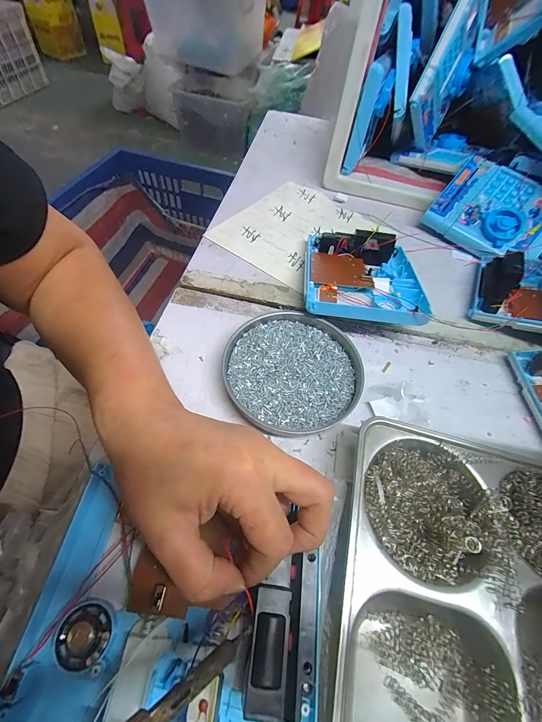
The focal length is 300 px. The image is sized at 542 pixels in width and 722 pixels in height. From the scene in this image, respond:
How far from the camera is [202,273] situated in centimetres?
38.4

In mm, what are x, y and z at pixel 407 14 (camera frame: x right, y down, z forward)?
(190, -484, 424)

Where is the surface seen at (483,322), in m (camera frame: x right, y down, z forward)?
(0.253, -0.045, 0.362)

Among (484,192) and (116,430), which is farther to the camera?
(484,192)

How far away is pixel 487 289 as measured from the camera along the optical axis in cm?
37.4

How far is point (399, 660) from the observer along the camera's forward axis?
0.656 feet

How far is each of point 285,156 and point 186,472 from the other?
0.65 metres

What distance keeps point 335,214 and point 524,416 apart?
0.37 m

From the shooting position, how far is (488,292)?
1.223ft

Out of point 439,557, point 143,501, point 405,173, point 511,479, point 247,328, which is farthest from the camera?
point 405,173

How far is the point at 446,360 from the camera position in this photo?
347 millimetres

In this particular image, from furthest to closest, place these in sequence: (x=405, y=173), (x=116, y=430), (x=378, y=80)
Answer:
1. (x=405, y=173)
2. (x=378, y=80)
3. (x=116, y=430)

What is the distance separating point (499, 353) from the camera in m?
0.36

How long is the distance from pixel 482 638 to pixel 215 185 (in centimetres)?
123.1

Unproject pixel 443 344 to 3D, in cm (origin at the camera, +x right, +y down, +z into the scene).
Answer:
(20.3, -2.0, 35.7)

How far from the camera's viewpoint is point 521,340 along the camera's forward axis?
36.2cm

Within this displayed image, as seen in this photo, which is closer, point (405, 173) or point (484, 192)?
point (484, 192)

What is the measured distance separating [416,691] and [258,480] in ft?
0.60

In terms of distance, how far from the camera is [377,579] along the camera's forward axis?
0.20m

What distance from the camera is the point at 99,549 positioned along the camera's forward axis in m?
0.20

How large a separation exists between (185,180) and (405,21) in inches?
32.90

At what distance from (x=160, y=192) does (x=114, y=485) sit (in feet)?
4.00
